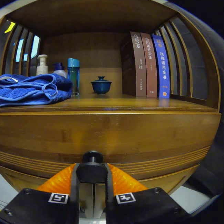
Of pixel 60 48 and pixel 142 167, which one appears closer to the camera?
pixel 142 167

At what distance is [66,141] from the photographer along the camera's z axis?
0.14 meters

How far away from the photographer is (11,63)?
0.22m

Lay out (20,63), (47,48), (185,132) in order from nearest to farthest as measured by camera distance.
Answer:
(185,132), (20,63), (47,48)

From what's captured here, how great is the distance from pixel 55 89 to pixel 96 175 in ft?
0.53

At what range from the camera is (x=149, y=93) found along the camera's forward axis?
34.7cm

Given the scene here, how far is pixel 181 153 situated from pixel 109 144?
144 millimetres

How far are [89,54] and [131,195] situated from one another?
1.758 feet

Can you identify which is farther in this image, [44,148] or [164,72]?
[164,72]

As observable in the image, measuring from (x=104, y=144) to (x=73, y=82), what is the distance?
10.66 inches

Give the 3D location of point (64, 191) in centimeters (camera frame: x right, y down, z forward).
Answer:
(-3.7, 7.7, 6.6)

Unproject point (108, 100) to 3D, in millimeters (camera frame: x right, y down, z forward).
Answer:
(-7, -27, 229)

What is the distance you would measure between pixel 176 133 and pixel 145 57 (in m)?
0.28

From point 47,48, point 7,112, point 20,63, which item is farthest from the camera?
point 47,48

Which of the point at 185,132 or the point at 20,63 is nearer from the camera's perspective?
the point at 185,132

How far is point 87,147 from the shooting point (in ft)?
0.49

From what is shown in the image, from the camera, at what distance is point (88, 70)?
0.46 meters

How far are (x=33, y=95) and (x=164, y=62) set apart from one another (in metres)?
0.38

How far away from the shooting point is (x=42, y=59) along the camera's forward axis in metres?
0.30

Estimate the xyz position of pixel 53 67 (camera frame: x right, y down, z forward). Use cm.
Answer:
(-25.6, -23.9, 42.9)

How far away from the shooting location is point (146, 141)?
15.8cm

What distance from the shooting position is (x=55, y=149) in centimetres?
14.1

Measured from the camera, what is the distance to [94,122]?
145 mm
